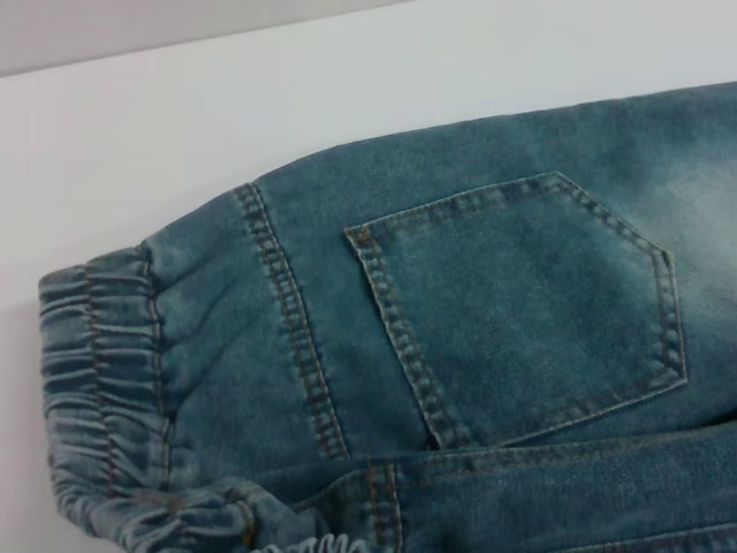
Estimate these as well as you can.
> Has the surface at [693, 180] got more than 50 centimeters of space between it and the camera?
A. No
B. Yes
A
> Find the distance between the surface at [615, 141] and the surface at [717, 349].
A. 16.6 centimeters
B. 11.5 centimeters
B
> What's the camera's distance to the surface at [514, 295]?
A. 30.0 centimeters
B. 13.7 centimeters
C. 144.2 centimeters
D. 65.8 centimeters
A
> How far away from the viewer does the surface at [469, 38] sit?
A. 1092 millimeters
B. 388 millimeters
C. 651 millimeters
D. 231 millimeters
B
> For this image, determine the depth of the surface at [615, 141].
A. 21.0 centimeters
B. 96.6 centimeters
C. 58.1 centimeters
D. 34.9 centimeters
D
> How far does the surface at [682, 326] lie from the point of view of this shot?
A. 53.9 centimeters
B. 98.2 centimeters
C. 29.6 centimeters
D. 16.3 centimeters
C
